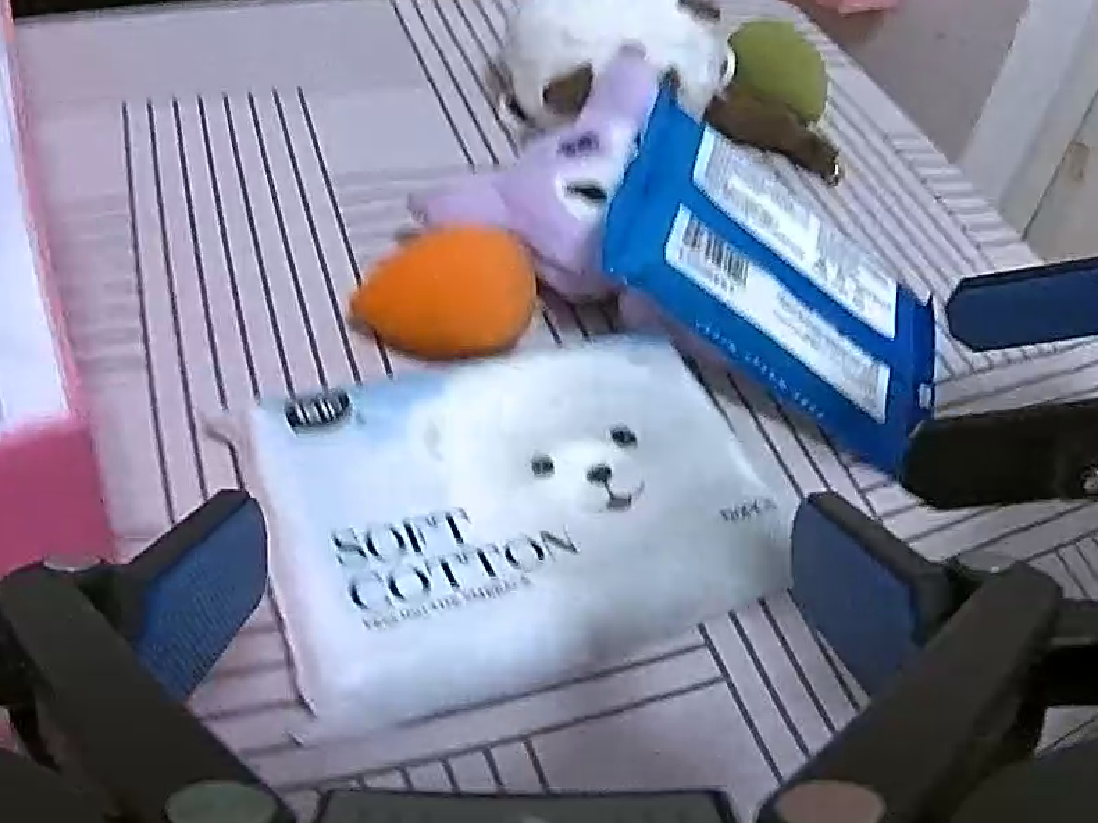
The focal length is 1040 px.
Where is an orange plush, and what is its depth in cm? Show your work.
Location: (444, 289)
Opposite edges: (353, 293), (538, 293)
Apparent size = 538 − 353 = 185 px
Actual size ≈ 5.4 cm
Distance from the camera = focal length × actual size ÷ apparent size = 1040 × 5.4 ÷ 185 = 30.4 cm
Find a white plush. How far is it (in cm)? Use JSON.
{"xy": [610, 35], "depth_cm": 37.2}
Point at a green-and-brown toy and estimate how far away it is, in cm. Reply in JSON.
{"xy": [777, 81], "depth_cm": 43.7}
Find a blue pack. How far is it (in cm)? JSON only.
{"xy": [770, 282], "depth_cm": 31.2}
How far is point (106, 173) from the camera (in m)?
0.357
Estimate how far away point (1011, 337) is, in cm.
22.8
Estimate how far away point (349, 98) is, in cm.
41.2
